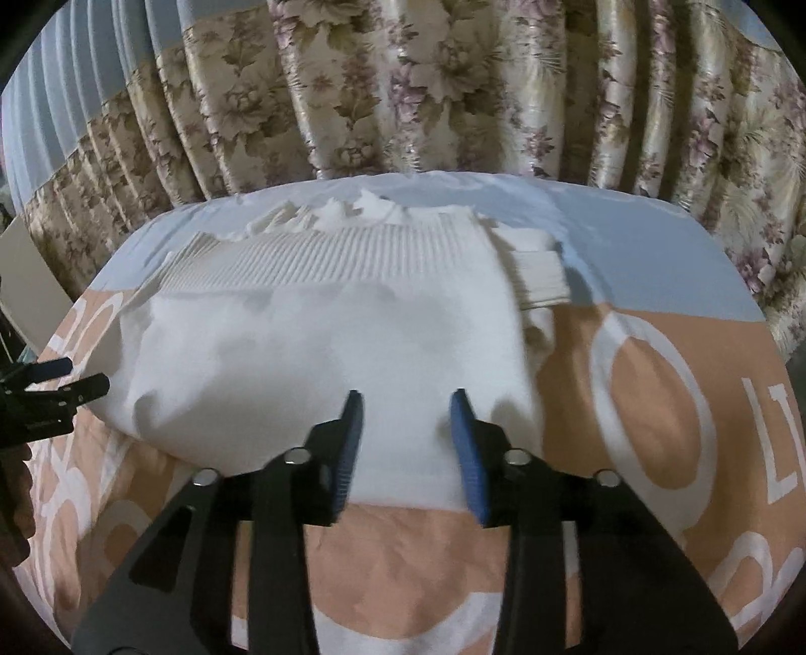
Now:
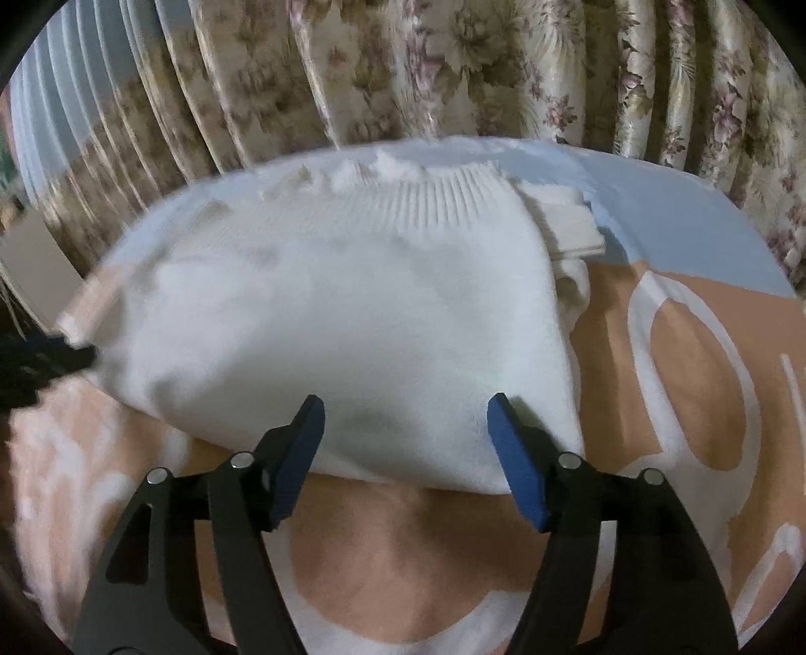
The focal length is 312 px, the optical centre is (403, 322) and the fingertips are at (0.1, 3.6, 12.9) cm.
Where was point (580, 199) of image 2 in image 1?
[551, 243]
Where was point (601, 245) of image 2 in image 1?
[566, 295]
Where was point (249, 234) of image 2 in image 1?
[239, 270]
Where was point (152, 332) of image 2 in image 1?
[148, 362]
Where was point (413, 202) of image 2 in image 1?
[396, 246]
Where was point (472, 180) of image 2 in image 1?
[450, 224]
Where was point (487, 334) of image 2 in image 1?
[462, 379]
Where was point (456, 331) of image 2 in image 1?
[434, 375]
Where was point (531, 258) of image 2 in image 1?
[502, 305]
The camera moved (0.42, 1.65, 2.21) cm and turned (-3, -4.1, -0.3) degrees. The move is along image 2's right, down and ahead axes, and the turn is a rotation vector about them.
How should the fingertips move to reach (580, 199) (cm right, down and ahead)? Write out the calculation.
In image 1: (551, 243)
Lens distortion: too large to triangulate
Estimated depth ~ 20.9 cm
Right of the camera ~ 14.4 cm
Down from the camera ~ -9.9 cm
From the fingertips = (right, down, depth) - fingertips = (14.4, -9.9, 20.9) - (0.1, 3.6, 12.9) = (14.3, -13.5, 8.0) cm
If I closed now, would that point be between the fingertips? no
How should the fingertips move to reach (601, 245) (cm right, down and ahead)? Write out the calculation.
In image 1: (566, 295)
Lens distortion: too large to triangulate
Estimated depth ~ 14.4 cm
Right of the camera ~ 11.0 cm
Down from the camera ~ -4.3 cm
From the fingertips = (right, down, depth) - fingertips = (11.0, -4.3, 14.4) - (0.1, 3.6, 12.9) = (10.9, -7.9, 1.5) cm
If I closed now, would that point be between the fingertips? no
